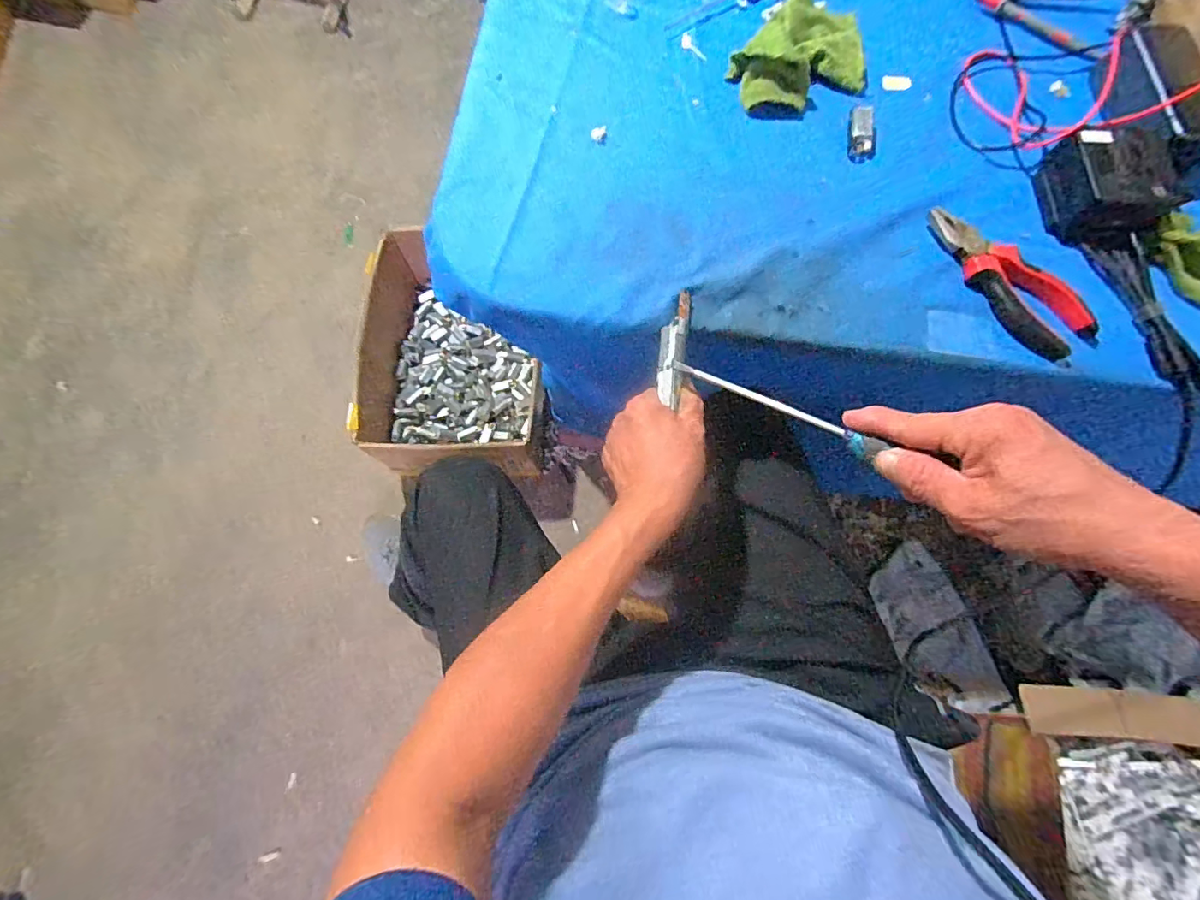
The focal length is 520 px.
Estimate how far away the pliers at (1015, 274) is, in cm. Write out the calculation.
Edges: (931, 208), (1089, 343)
Actual size parallel to the image plane ≈ 17.2 cm
Size in pixels = √((1089 − 931)² + (343 − 208)²) = 208 px
Distance from the camera = focal length × actual size / size in pixels = 520 × 17.2 / 208 = 43.0 cm
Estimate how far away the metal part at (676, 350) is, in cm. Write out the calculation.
Edges: (681, 291), (669, 409)
Actual size parallel to the image plane ≈ 9.5 cm
Size in pixels = √((681 − 669)² + (409 − 291)²) = 119 px
Distance from the camera = focal length × actual size / size in pixels = 520 × 9.5 / 119 = 41.5 cm
